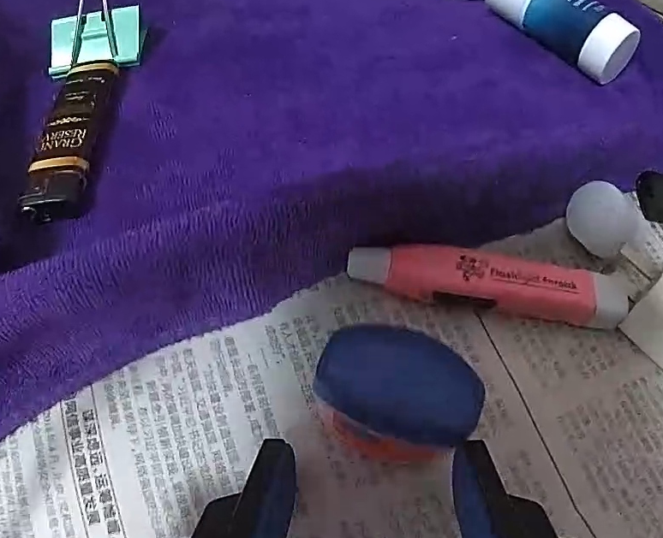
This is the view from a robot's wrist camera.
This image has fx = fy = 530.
i need the depth for the point at (630, 483)
[inches] Return JSON. Answer: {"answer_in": 4.8}
Compute the norm of the vector from the point at (307, 492) to the point at (247, 148). [inches] Return JSON. Answer: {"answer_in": 4.5}
In this picture, how far from the camera is the point at (307, 492)? [inches] Return JSON. Answer: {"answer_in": 4.7}
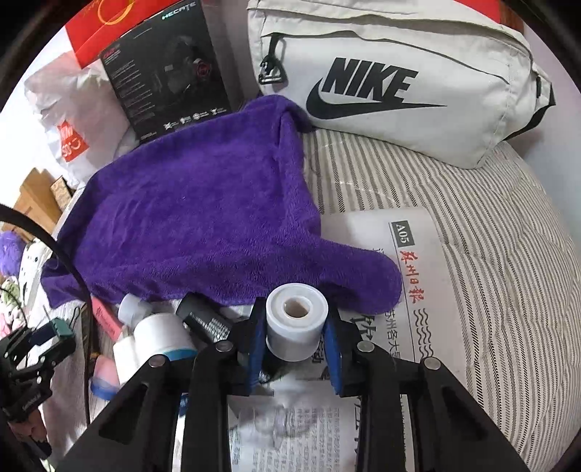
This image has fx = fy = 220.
i need the depth for the point at (295, 282)
[inches] Return JSON. Answer: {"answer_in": 4.7}
Compute the norm of the vector from the point at (183, 121) to the point at (474, 174). [inches] Return JSON. Answer: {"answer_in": 17.5}
In this picture, how far from the camera is the point at (474, 174)? [inches] Return JSON. Answer: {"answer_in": 7.1}
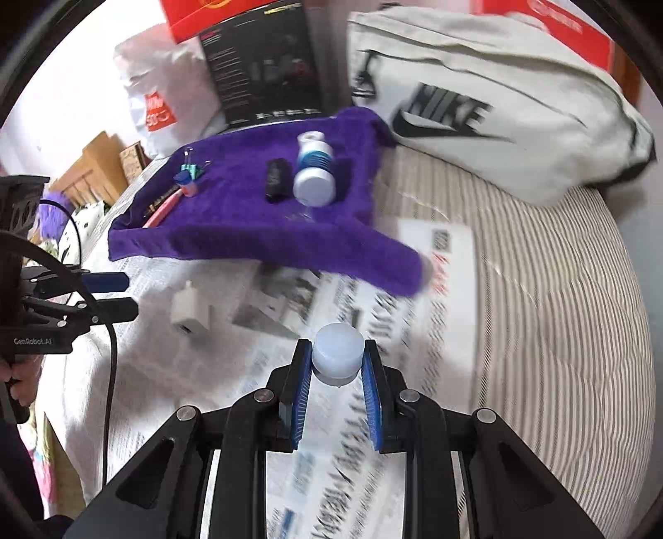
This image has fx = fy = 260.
i need the depth for the point at (157, 219)
[inches] Return JSON. Answer: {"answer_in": 10.5}
Compute the norm of the vector from the point at (157, 219) to the point at (274, 211). [inches] Return JSON. Answer: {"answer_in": 6.9}
In this picture, how far from the camera is the point at (525, 336)? [inches] Return JSON. Answer: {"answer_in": 5.7}
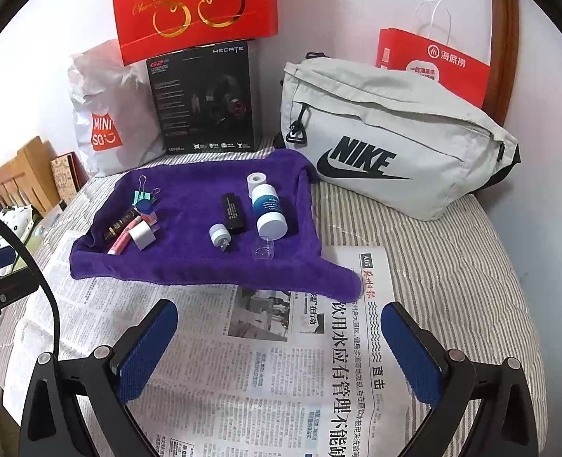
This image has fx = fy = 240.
i need the depth for the point at (345, 71)
[inches] Return JSON. Answer: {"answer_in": 11.7}
Compute the norm of the vector from the point at (307, 339) to the point at (82, 231). [inches] Return JSON. Answer: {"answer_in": 16.8}
In this picture, how far from the camera is the point at (307, 339)? [inches] Return JSON. Answer: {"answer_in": 8.5}
